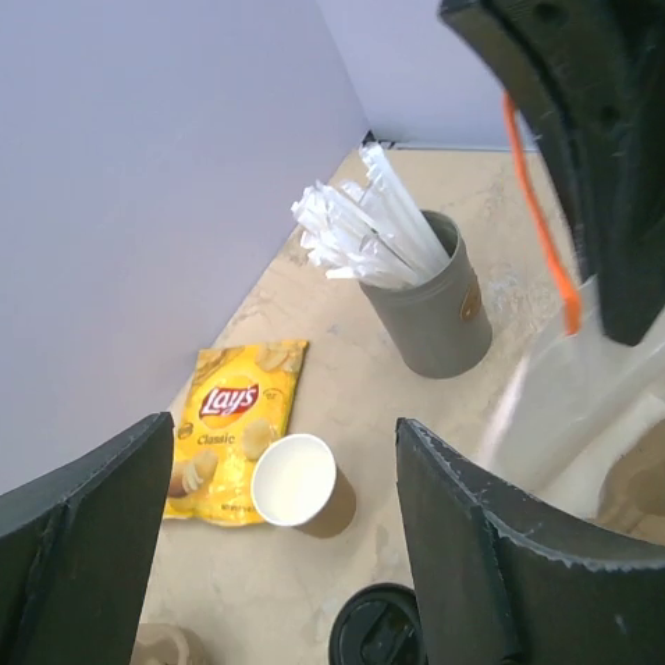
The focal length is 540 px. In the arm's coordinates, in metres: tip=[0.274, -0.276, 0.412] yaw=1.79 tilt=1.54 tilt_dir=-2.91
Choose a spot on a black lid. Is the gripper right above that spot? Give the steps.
Black lid: at (376, 633)
Spot straight below the gripper: (525, 660)
Error right in the picture ≈ -0.087 m
Error up in the picture ≈ 0.010 m
Picture right, in the arm's axes = (cos(yaw), sin(yaw)) = (cos(1.79), sin(1.79)) = (-0.217, 0.976)
Picture up, in the arm's axes = (-sin(yaw), cos(yaw)) = (-0.976, -0.217)
Move = error right × picture right + error up × picture up = -0.087 × (-0.217, 0.976) + 0.010 × (-0.976, -0.217) = (0.009, -0.087) m
Target = tip + move = (0.274, -0.276) + (0.009, -0.087) = (0.283, -0.363) m
Distance to move = √(0.009² + (-0.087)²) = 0.087 m
Lined up (within 0.02 m)? 0.087 ≥ 0.02, so no
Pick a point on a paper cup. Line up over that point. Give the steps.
Paper cup: at (301, 493)
Spot straight below the gripper: (525, 660)
Error right in the picture ≈ -0.152 m
Error up in the picture ≈ 0.134 m
Picture right, in the arm's axes = (cos(yaw), sin(yaw)) = (cos(1.79), sin(1.79)) = (-0.217, 0.976)
Picture up, in the arm's axes = (-sin(yaw), cos(yaw)) = (-0.976, -0.217)
Move = error right × picture right + error up × picture up = -0.152 × (-0.217, 0.976) + 0.134 × (-0.976, -0.217) = (-0.098, -0.177) m
Target = tip + move = (0.274, -0.276) + (-0.098, -0.177) = (0.176, -0.453) m
Distance to move = √((-0.098)² + (-0.177)²) = 0.202 m
Lined up to begin with (within 0.02 m)? 0.202 ≥ 0.02, so no
